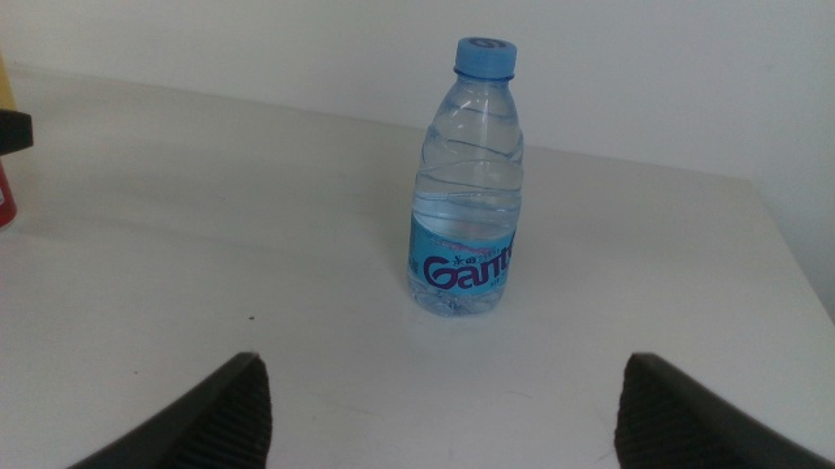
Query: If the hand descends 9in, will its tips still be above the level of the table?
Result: no
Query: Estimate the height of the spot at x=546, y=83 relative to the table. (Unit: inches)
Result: 2.7in
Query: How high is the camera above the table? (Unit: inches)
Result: 9.0in
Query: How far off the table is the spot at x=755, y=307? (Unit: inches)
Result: 0.0in
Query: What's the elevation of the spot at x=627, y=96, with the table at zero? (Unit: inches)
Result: 2.6in
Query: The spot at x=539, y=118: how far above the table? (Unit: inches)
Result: 1.2in
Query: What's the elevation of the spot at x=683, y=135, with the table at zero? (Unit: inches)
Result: 1.4in
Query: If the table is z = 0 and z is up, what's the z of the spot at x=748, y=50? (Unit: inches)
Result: 4.9in
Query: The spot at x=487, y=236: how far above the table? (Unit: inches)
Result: 2.5in
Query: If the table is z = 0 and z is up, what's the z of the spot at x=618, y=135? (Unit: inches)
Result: 1.0in
